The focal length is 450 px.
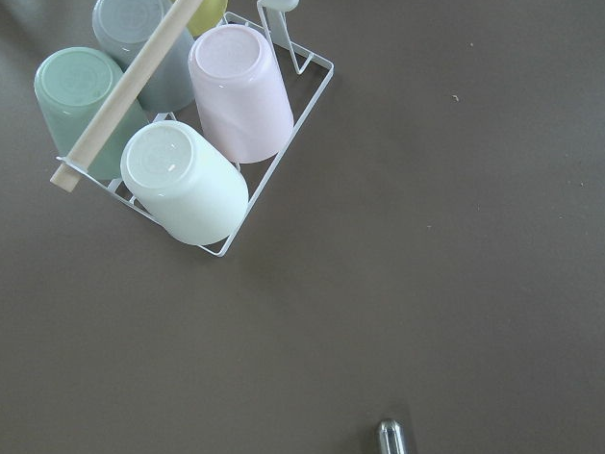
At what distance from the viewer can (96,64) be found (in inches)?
11.98

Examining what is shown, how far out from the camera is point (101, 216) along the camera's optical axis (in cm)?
44.5

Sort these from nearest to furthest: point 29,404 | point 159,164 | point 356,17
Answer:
point 159,164, point 29,404, point 356,17

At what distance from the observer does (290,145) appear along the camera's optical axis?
1.488 ft

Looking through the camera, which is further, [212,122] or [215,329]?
[215,329]

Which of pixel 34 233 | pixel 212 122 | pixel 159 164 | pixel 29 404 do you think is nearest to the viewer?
pixel 159 164

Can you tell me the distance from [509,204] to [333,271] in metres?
0.18

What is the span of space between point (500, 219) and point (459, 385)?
0.527 ft

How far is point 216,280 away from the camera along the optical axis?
16.90 inches

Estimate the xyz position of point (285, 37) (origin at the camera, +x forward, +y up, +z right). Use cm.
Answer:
(45.3, 19.1, -1.7)

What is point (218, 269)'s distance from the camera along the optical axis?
1.415 ft

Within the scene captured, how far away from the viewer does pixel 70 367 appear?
0.42 metres

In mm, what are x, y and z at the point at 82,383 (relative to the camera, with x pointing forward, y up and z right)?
(415, -145, -205)

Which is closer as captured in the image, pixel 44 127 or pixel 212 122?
pixel 212 122

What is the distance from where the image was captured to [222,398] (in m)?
0.41

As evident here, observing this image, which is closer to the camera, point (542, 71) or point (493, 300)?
point (493, 300)

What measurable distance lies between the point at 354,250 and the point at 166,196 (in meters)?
0.20

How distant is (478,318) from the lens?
0.41 meters

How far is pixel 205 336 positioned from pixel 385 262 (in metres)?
0.18

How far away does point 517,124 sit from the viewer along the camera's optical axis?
45.0cm

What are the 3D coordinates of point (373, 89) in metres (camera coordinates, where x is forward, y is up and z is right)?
(0.462, 0.141, 0.073)

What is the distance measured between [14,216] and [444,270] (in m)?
0.43

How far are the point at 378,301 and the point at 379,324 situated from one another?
0.02m
